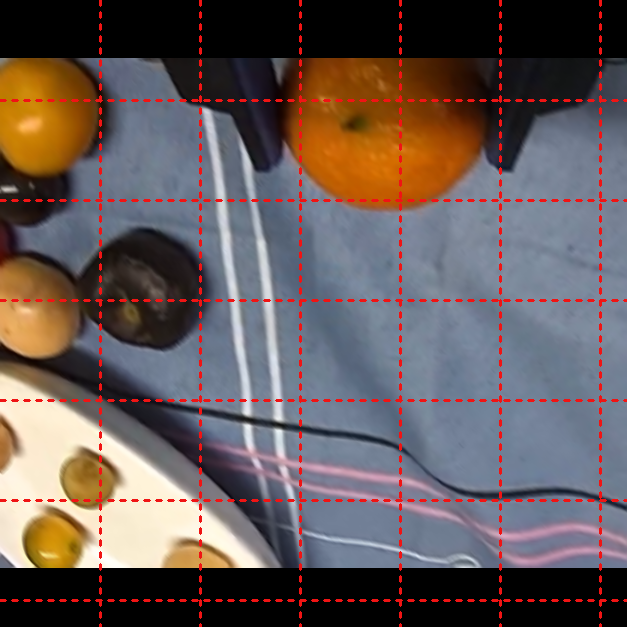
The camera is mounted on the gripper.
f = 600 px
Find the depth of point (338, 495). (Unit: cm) around 25.2 centimeters
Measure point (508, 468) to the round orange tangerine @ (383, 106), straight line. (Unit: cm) around 15.3 centimeters
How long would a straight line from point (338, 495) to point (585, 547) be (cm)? around 11.0 centimeters
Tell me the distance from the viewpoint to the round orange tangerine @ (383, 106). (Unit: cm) around 10.2 centimeters
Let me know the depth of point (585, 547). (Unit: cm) around 21.7 centimeters
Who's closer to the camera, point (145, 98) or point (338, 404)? point (145, 98)
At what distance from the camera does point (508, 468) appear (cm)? around 20.6 centimeters
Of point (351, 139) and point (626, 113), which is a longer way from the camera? point (626, 113)
